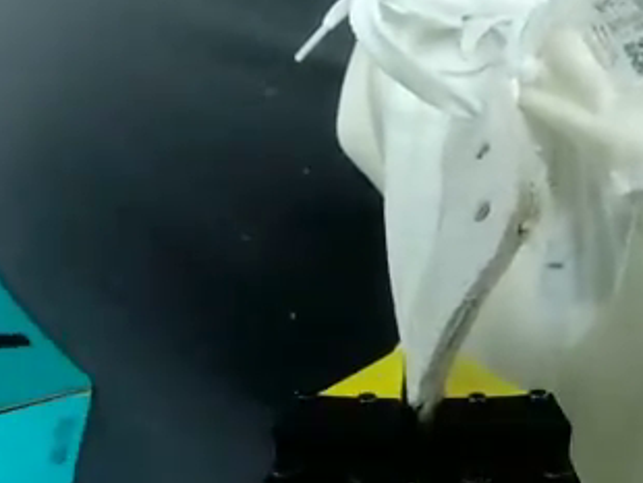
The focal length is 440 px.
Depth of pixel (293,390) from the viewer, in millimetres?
262 millimetres.
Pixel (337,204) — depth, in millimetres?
269 millimetres.
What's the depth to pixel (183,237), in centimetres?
28.3 centimetres.
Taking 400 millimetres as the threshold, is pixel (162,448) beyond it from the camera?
No.
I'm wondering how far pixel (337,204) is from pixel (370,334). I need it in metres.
0.081 metres.
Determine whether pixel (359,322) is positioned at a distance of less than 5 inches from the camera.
No.
